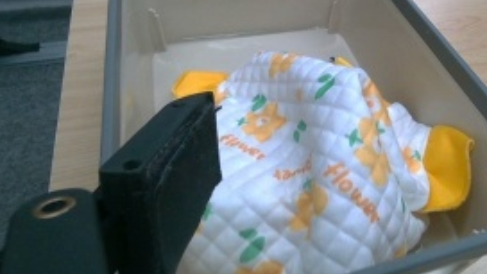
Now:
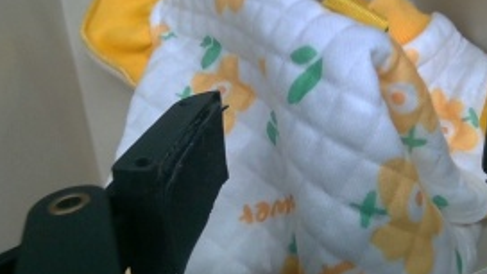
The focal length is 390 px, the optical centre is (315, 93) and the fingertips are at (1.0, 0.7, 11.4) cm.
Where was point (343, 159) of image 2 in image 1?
[342, 115]
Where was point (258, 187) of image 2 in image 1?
[285, 164]
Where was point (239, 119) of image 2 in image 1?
[274, 134]
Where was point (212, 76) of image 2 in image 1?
[258, 114]
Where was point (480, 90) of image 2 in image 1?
[422, 143]
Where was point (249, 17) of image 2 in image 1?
[293, 71]
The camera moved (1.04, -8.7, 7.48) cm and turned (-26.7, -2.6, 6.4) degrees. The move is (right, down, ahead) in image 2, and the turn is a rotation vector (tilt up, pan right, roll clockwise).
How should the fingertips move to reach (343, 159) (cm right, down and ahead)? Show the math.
Match in image 1: (342, 115)
Lens distortion: small
Without the rotation = (342, 115) rotated by (26.7, 2.6, -6.4) degrees = (355, -81)
Parallax in y = -81 - 159 = -240 px
Pixels from centre = -81 - 93 = -174 px
Depth = (focal length · move down - pixels from centre · move ahead) / parallax = (390 · (-8.7) - (-174) · 7.48) / (-240) = (-3393 - (-1301.52)) / (-240) = -2091.48 / (-240) = 8.7 cm
Right of the camera = (x - centre x) · depth / focal length = (343 - 315) · 8.7 / 390 = 0.6 cm
Down from the camera = (y - centre y) · depth / focal length = (159 - 93) · 8.7 / 390 = 1.5 cm
From the fingertips = (right, down, depth) - fingertips = (0.6, 1.5, 8.7) - (1.0, 0.7, 11.4) = (-0.4, 0.8, -2.7) cm
Between the fingers? maybe
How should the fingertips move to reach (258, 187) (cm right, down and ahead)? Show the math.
Match in image 1: (285, 164)
Lens distortion: small
Without the rotation = (285, 164) rotated by (26.7, 2.6, -6.4) degrees = (300, -19)
Parallax in y = -19 - 187 = -206 px
Pixels from centre = -19 - 93 = -112 px
Depth = (focal length · move down - pixels from centre · move ahead) / parallax = (390 · (-8.7) - (-112) · 7.48) / (-206) = (-3393 - (-837.76)) / (-206) = -2555.24 / (-206) = 12.4 cm
Right of the camera = (x - centre x) · depth / focal length = (258 - 315) · 12.4 / 390 = -1.8 cm
Down from the camera = (y - centre y) · depth / focal length = (187 - 93) · 12.4 / 390 = 3.0 cm
From the fingertips = (right, down, depth) - fingertips = (-1.8, 3.0, 12.4) - (1.0, 0.7, 11.4) = (-2.8, 2.3, 1.0) cm
Between the fingers? no
